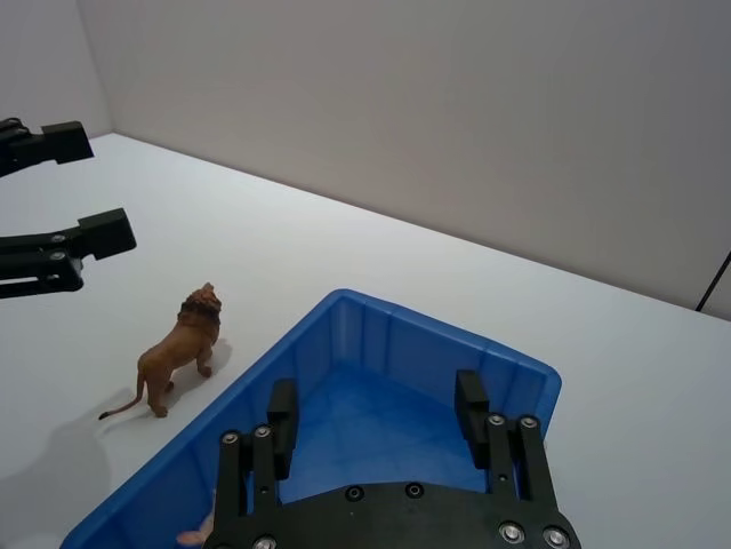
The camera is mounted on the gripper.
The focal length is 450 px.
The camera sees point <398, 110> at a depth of 53.3 cm.
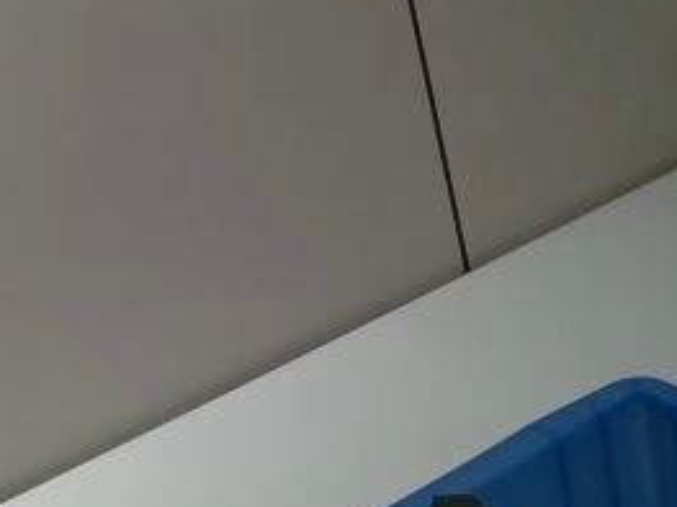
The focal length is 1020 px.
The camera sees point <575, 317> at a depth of 61.9 cm.
